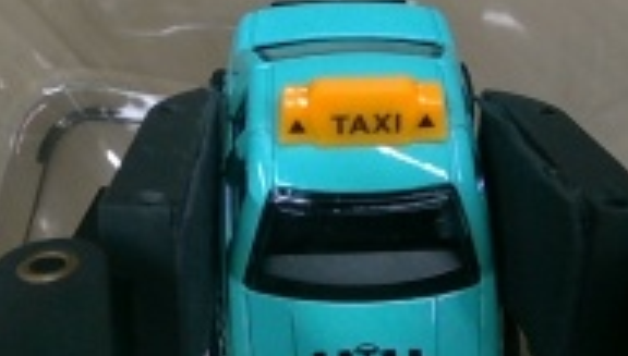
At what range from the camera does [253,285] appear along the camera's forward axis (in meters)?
0.085

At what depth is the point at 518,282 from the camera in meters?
0.087

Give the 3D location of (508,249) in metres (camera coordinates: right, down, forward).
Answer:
(0.024, 0.009, 0.089)

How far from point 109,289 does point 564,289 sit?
45 mm

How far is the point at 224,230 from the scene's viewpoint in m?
0.091

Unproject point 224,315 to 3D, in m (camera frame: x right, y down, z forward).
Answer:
(-0.011, 0.017, 0.090)

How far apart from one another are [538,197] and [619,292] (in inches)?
0.51

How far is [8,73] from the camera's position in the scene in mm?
251

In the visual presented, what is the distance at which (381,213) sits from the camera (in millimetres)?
86

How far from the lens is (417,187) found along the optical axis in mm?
86

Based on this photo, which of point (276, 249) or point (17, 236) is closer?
point (276, 249)

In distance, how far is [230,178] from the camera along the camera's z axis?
92 mm

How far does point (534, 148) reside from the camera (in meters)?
0.085

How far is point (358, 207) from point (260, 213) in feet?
0.039

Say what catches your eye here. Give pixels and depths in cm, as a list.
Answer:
- teal toy car [361, 246]: 8.6 cm

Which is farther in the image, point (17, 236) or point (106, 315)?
point (17, 236)

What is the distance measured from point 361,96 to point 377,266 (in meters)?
0.020

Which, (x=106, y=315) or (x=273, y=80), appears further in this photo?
(x=273, y=80)
